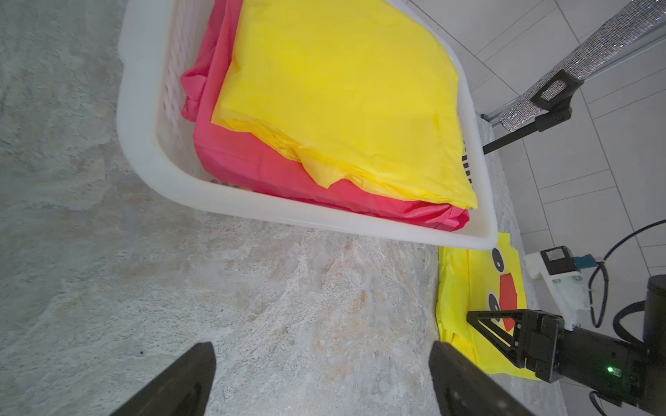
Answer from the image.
Q1. From where this photo was taken, how far away is the point at (528, 16)? A rough figure will do. Don't use digits.
A1. Forty-one centimetres.

Q2. Would the white basket near (141, 137) be more than 20 centimetres from the camera in this shot? Answer yes or no.
A2. No.

Q3. Please report the distance between the lens and the point at (575, 230). A rough figure will do. Don't use digits.
A3. Fifty-six centimetres.

Q4. If I'm looking through this camera, how far away is the point at (152, 64)? A rough figure will do. Don't use digits.
A4. Twelve centimetres.

Q5. In this picture, how far from the camera is the point at (344, 37)? A rough figure will do. Don't use digits.
A5. Nineteen centimetres.

